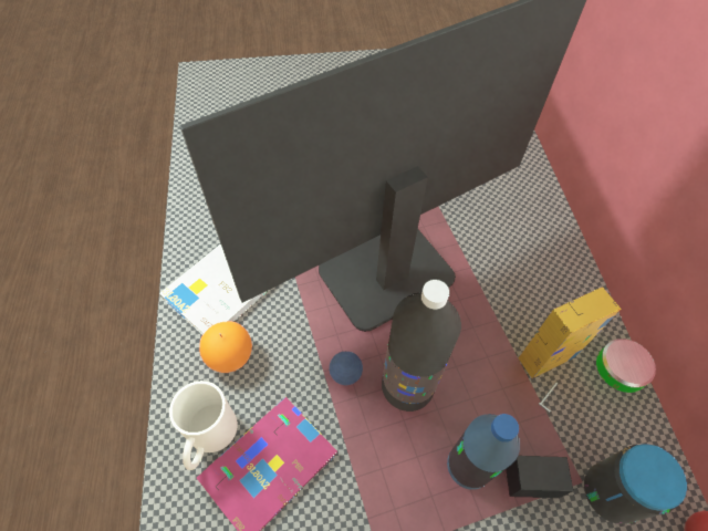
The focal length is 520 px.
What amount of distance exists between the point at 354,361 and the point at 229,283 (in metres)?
0.280

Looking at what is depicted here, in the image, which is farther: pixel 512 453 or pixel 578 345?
pixel 578 345

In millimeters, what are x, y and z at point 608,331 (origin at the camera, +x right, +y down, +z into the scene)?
(454, 117, 918)

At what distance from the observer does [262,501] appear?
0.746m

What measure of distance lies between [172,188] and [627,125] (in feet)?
3.272

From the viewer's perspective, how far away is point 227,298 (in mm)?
918

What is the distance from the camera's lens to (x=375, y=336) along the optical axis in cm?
90.2

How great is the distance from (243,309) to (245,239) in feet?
0.960

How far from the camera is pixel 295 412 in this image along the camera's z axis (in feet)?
2.684

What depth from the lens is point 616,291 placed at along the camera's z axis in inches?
48.75

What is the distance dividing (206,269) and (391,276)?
0.340 metres

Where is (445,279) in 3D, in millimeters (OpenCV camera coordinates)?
(170, 26, 957)

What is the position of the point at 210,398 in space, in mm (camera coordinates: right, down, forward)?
(-224, 209, 806)

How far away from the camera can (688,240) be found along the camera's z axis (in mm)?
988

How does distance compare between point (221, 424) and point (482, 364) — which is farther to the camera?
point (482, 364)

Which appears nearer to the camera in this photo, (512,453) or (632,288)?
(512,453)

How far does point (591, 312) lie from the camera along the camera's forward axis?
73.5 centimetres

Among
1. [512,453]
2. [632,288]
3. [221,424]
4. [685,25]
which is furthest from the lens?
[632,288]

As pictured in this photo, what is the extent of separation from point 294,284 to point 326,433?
28.0 centimetres

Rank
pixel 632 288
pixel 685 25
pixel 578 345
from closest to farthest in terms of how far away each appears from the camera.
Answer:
pixel 578 345 → pixel 685 25 → pixel 632 288

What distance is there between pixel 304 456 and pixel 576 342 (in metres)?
0.450

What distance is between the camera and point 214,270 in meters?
0.949

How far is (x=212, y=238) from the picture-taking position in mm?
1015
